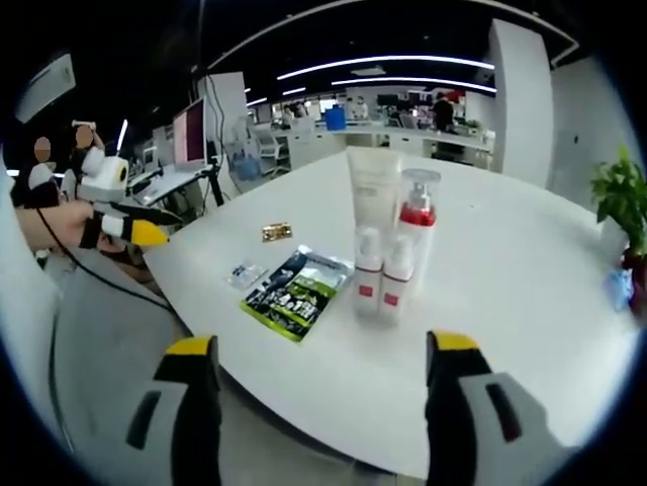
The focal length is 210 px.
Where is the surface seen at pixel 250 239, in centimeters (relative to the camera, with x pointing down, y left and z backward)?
(-0.5, 15.4, -44.0)

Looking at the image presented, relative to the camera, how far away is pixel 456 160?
2.495 m

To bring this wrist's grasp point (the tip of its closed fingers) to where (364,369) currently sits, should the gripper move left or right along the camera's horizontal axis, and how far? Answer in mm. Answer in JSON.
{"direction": "right", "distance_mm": 34}

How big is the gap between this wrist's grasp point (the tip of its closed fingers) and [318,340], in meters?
0.118

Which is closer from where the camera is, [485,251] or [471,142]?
[485,251]

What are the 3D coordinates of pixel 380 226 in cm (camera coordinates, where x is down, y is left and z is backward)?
(-1.7, -6.5, -22.7)

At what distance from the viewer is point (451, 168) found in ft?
2.617

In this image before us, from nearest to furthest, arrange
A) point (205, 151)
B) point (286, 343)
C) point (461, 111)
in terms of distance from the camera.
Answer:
point (286, 343) → point (205, 151) → point (461, 111)

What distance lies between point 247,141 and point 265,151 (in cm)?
53.1

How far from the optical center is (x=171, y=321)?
256 millimetres

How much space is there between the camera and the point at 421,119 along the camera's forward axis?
3.481m

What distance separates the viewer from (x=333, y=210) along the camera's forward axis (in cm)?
51.6

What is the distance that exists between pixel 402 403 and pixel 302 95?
20.700 feet

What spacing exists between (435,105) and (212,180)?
13.689 feet

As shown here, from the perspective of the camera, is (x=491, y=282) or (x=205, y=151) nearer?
(x=491, y=282)

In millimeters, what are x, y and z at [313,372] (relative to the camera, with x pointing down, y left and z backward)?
(138, 8, -194)

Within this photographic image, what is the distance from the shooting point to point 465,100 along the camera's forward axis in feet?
11.765

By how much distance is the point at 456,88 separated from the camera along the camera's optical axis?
3.531m

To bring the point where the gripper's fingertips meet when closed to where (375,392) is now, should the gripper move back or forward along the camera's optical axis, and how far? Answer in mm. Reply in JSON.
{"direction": "forward", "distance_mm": 39}

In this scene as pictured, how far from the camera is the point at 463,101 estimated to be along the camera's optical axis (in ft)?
11.933

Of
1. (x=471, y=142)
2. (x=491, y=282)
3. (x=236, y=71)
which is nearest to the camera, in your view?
(x=491, y=282)

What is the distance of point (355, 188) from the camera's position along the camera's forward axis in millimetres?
224

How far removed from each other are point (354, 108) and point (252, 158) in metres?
3.314

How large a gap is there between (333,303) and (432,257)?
188mm

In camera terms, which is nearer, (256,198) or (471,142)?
(256,198)

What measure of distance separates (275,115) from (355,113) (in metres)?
2.171

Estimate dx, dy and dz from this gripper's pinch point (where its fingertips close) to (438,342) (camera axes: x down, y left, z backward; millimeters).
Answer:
(-4, -48, 40)
